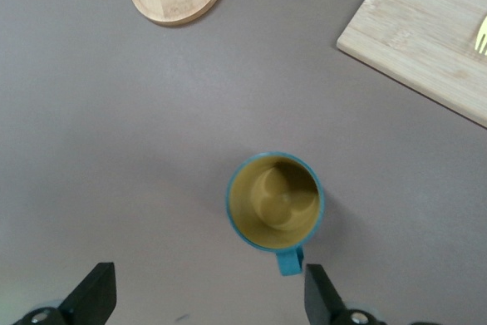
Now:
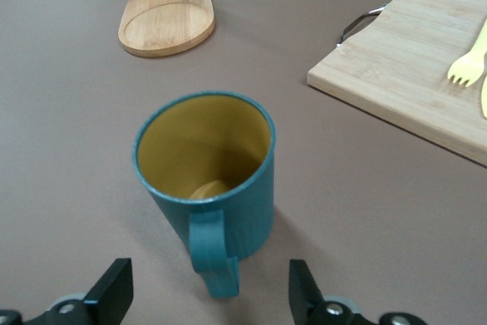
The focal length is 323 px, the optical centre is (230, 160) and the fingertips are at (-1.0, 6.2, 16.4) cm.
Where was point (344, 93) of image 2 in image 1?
[373, 64]
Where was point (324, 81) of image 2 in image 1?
[353, 51]
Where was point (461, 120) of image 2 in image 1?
[479, 91]
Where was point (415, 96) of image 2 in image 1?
[441, 65]
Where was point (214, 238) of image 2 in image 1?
[294, 266]
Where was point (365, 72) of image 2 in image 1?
[394, 36]
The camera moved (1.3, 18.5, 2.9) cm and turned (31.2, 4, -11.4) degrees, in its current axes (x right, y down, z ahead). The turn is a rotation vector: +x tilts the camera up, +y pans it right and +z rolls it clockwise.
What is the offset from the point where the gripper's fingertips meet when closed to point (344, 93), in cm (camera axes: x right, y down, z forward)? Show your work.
Same point in image 1: (373, 64)
Lens distortion: small
Corrected for the turn = (373, 64) rotated by (-31.2, -4, 11.4) degrees = (346, 271)
Disparity in y = 271 - 93 = 178 px
Pixels from centre = 271 - 160 = 111 px
Depth = (focal length × move down - pixels from centre × move ahead) / disparity = (323 × 18.5 - 111 × 2.9) / 178 = (5975.5 - 321.9) / 178 = 5653.6 / 178 = 31.8 cm
Right of the camera = (x - centre x) × depth / focal length = (344 - 230) × 31.8 / 323 = 11.2 cm
Down from the camera = (y - centre y) × depth / focal length = (93 - 160) × 31.8 / 323 = -6.6 cm
Offset = (right, down, depth) - fingertips = (11.2, -6.6, 31.8) - (-1.0, 6.2, 16.4) = (12.2, -12.8, 15.4) cm
Between the fingers? no
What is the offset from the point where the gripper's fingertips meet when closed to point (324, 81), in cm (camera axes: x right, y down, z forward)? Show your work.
Same point in image 1: (353, 51)
Lens distortion: small
Corrected for the turn = (353, 51) rotated by (-31.2, -4, 11.4) degrees = (327, 255)
Disparity in y = 255 - 81 = 174 px
Pixels from centre = 255 - 160 = 95 px
Depth = (focal length × move down - pixels from centre × move ahead) / disparity = (323 × 18.5 - 95 × 2.9) / 174 = (5975.5 - 275.5) / 174 = 5700 / 174 = 32.8 cm
Right of the camera = (x - centre x) × depth / focal length = (324 - 230) × 32.8 / 323 = 9.5 cm
Down from the camera = (y - centre y) × depth / focal length = (81 - 160) × 32.8 / 323 = -8.0 cm
Offset = (right, down, depth) - fingertips = (9.5, -8.0, 32.8) - (-1.0, 6.2, 16.4) = (10.5, -14.2, 16.4) cm
Between the fingers? no
